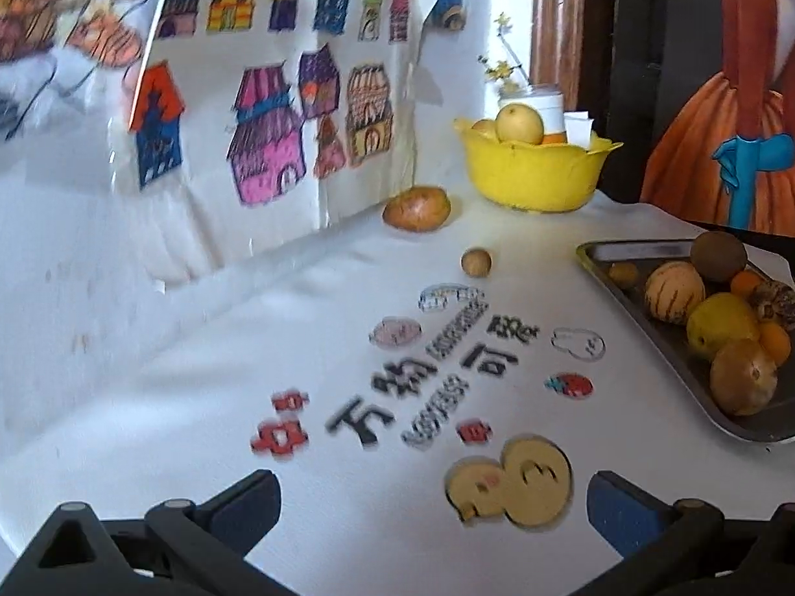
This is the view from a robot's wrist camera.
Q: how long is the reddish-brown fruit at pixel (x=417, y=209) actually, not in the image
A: Approx. 0.071 m.
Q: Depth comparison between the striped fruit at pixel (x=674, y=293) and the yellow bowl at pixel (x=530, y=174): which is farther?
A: The yellow bowl.
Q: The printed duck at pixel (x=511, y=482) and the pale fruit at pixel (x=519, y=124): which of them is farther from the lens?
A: The pale fruit.
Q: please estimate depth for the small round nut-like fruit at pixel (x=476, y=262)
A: Approx. 0.411 m.
